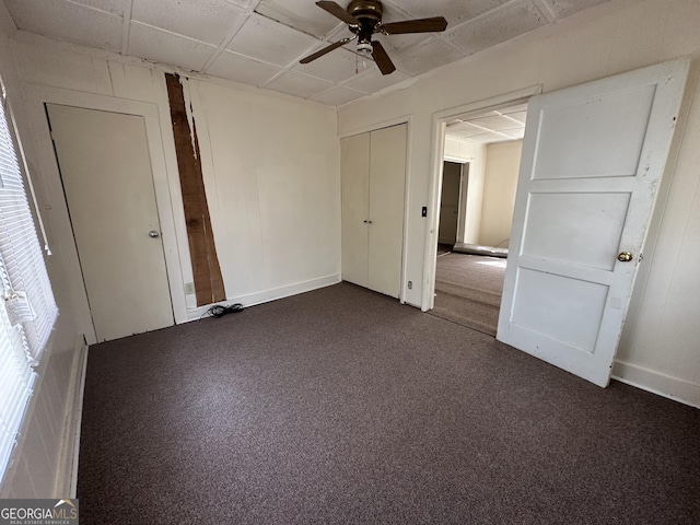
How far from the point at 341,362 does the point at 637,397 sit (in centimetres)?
198

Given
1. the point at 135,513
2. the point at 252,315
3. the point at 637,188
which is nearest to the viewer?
the point at 135,513

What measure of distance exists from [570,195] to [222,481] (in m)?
2.68

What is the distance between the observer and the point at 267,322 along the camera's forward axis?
2979mm

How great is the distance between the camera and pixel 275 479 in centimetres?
134

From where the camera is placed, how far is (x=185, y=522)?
1.16 m

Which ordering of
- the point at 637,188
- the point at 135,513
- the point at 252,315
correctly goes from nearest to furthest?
the point at 135,513 → the point at 637,188 → the point at 252,315

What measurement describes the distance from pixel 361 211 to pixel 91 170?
2724mm

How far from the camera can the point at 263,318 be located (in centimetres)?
306

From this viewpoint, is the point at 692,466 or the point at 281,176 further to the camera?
the point at 281,176

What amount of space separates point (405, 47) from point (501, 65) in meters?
0.79

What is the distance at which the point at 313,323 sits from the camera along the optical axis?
294 cm

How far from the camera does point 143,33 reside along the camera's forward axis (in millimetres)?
2041

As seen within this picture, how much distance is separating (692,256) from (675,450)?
110cm

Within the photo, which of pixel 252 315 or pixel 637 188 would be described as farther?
pixel 252 315

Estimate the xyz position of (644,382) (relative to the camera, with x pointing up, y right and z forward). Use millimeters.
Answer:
(-814, 2004, 1926)

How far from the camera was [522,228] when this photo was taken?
2254mm

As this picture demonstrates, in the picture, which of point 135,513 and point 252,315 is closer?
point 135,513

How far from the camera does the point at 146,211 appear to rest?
2.62m

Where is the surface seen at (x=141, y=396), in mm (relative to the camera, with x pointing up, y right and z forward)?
(-892, -1387, 1886)

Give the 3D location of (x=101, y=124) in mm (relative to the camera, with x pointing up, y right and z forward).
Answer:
(1148, -2065, 2352)

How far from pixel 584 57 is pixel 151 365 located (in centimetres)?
383

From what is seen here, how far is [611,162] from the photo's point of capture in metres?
1.77
